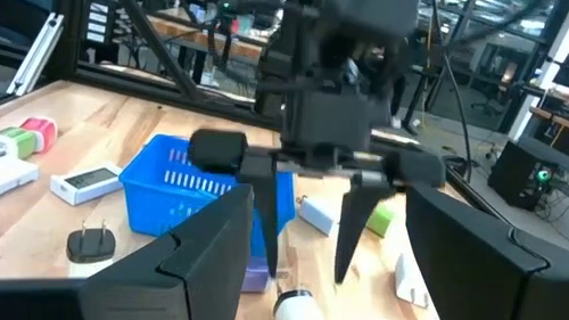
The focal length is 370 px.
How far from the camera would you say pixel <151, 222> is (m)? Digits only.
0.336
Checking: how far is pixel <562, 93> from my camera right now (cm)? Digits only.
345.2
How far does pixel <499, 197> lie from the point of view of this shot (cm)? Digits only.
322.3
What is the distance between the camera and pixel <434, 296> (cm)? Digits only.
8.9
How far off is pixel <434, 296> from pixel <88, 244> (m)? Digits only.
0.252
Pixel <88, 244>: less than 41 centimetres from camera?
yep
